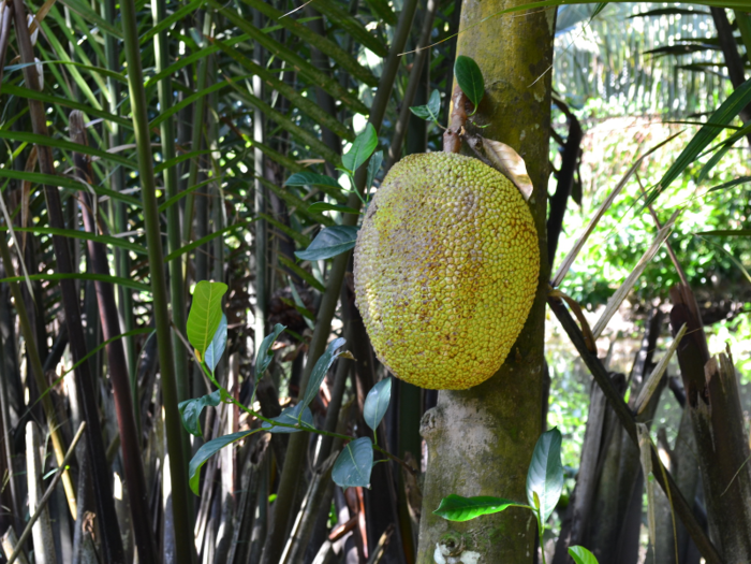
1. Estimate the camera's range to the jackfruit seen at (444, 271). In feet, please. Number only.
4.8
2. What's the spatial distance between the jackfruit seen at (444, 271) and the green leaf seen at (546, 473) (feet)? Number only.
1.1
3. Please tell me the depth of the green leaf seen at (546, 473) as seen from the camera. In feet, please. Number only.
4.7
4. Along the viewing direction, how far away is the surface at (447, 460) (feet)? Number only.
5.2
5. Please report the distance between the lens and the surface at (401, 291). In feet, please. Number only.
4.9
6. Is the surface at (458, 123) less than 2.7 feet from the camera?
no
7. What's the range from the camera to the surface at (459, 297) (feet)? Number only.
4.8
